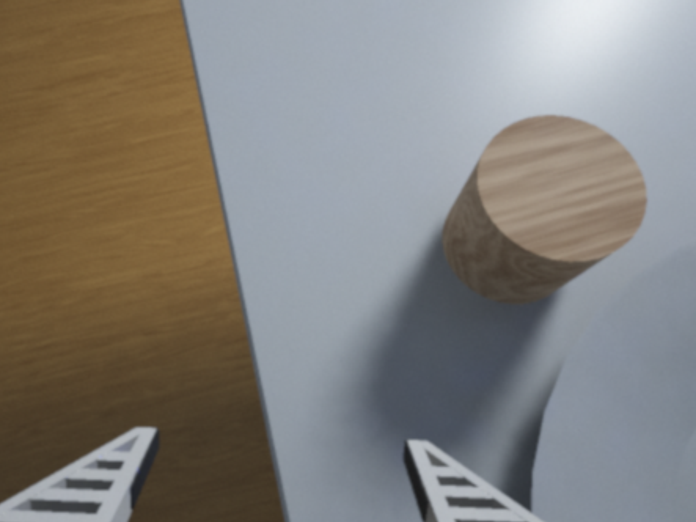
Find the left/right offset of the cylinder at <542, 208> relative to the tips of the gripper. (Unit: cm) right 8.7 cm
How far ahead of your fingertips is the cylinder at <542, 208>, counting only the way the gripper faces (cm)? 6.4 cm
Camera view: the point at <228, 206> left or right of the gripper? left
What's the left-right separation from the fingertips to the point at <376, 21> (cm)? right 4.4 cm
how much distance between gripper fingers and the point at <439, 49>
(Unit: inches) 8.6 in
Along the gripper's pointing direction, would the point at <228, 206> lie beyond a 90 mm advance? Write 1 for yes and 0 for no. 1
